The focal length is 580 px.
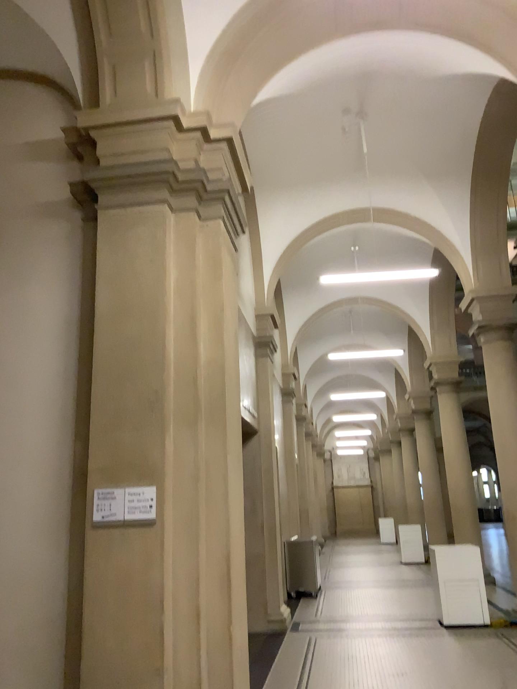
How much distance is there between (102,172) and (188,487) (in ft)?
8.21

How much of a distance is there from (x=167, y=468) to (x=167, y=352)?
812mm

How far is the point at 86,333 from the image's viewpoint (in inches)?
177

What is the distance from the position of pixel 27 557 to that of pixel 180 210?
279 centimetres

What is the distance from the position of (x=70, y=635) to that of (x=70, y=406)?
61.6 inches

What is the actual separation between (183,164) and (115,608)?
10.7 ft

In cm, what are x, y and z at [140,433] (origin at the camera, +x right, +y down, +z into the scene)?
(-82, 62, 394)

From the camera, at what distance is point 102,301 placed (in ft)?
13.9

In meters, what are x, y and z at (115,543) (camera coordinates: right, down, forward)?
(-0.94, 1.31, 3.76)

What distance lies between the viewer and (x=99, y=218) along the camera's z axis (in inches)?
175

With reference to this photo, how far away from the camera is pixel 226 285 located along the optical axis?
15.8ft

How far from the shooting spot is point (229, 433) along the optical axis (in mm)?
4391

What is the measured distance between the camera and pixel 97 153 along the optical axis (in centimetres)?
461

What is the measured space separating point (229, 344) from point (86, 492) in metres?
1.57

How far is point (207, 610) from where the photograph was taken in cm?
383

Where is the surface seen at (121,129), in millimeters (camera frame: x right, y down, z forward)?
(-1107, -1708, 4605)

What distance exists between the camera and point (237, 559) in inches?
158

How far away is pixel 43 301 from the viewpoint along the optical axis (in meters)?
4.62
